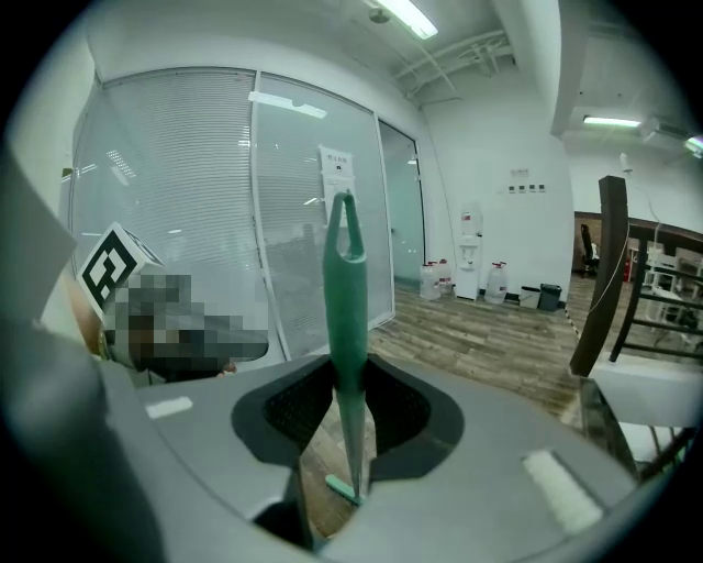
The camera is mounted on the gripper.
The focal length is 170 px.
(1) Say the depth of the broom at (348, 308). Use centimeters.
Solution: It's about 8.5 cm away.
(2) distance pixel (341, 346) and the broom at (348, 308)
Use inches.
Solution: Estimated: 1.0 in.
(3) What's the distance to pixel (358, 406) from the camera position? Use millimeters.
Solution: Its depth is about 101 mm.
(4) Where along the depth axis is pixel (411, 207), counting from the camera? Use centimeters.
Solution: Pixel (411, 207) sits about 231.8 cm away.
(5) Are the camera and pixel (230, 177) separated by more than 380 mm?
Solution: yes
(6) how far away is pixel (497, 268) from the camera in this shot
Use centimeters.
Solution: Its depth is about 170.7 cm.
